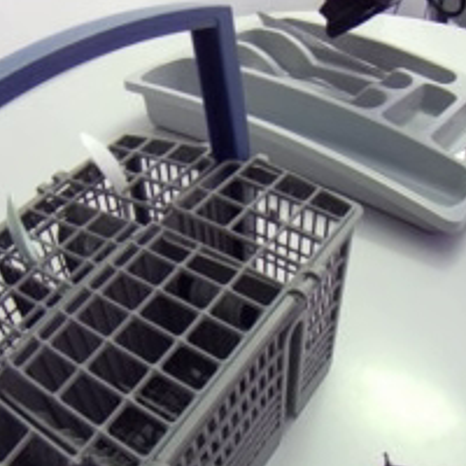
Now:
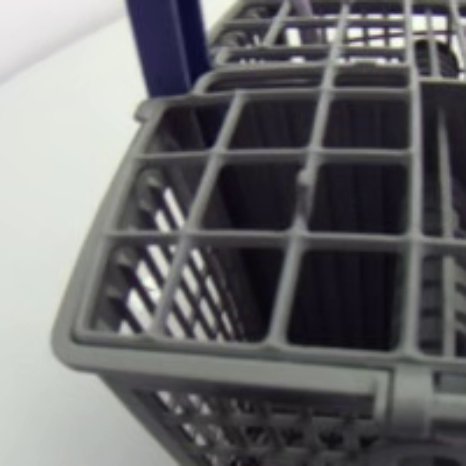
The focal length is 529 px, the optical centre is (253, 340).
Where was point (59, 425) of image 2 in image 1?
out of view
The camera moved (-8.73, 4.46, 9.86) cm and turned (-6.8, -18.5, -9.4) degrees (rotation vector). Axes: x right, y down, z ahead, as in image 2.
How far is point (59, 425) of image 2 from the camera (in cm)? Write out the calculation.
Match in image 1: out of view, so can't triangulate
Depth by eye: about 21.1 cm
